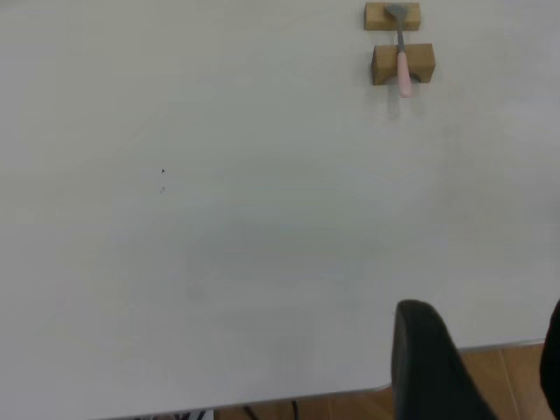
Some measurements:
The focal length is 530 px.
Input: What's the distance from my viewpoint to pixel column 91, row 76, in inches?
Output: around 24.0 in
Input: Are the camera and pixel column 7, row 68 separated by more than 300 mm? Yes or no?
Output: yes
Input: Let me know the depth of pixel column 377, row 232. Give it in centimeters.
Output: around 51.5 cm
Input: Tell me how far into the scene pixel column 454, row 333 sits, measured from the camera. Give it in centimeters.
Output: around 47.1 cm
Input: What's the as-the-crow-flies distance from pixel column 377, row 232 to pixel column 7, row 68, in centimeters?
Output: around 45.8 cm
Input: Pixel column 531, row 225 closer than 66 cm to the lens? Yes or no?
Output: yes
